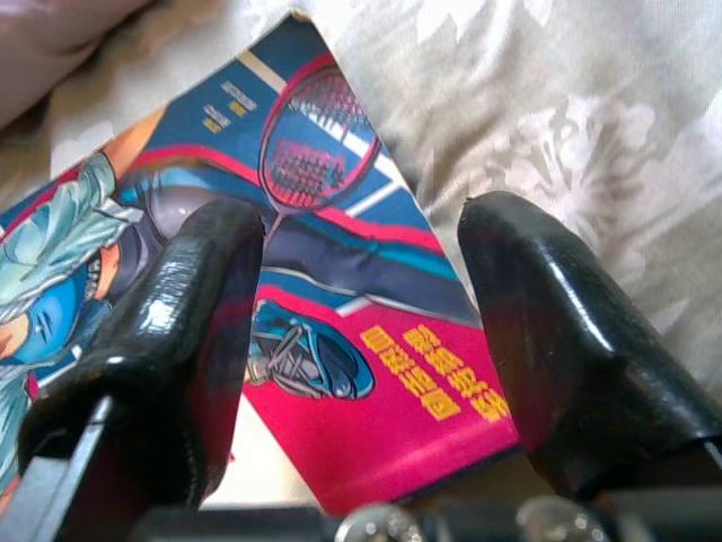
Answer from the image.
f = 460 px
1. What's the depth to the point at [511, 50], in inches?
5.5 in
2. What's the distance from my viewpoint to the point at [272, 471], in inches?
4.2 in
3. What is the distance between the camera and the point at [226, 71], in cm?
15.5 cm
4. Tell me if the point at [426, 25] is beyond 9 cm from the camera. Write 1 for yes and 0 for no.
1
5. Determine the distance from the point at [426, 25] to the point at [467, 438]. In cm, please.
13.6 cm
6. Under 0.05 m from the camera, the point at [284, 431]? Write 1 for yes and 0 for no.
0
